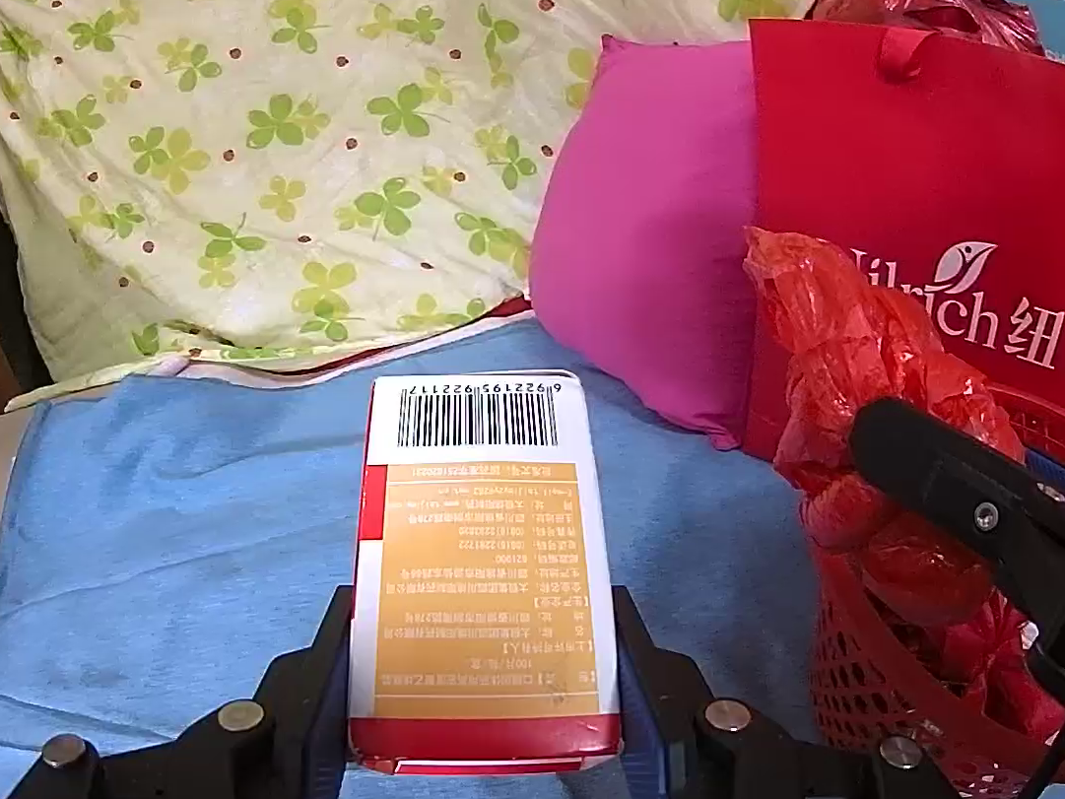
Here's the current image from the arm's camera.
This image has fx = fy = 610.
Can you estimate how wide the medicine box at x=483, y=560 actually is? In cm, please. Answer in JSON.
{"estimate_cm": 5}
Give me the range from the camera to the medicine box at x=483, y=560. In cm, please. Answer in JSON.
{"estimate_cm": 11}
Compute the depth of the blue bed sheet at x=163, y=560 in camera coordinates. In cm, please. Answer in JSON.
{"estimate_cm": 48}
